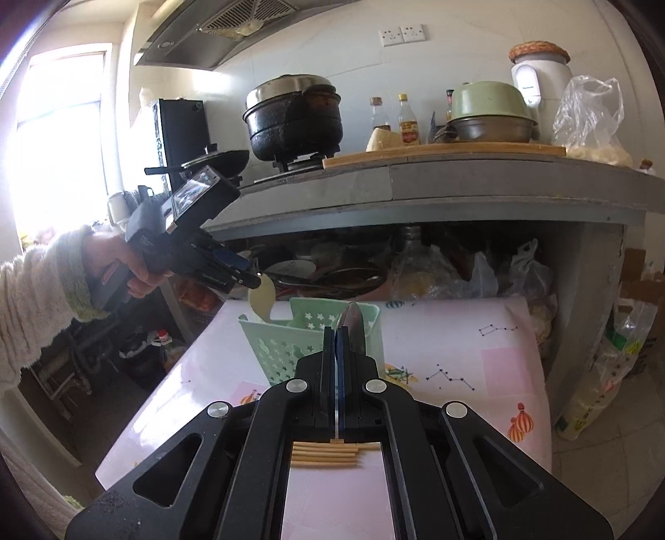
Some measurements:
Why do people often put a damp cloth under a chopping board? It stops the board from sliding around while they cut.
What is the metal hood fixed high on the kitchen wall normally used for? It is used to draw away smoke, steam and smells from cooking.
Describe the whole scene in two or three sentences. A kitchen is seen through a wide lens, with a black gripper at the bottom reaching toward a low table with a pink patterned cover. On the table are a light green basket and some wooden sticks, while a person's hand on the left holds a dark device with a pale spoon-like utensil at its end. Behind the table, a raised counter holds pots, bottles and a plastic bag, with more bags stored underneath.
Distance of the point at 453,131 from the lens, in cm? approximately 30.9 cm
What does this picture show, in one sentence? It shows a kitchen where a gripper and a hand-held device are working around a light green basket on a pink patterned table.
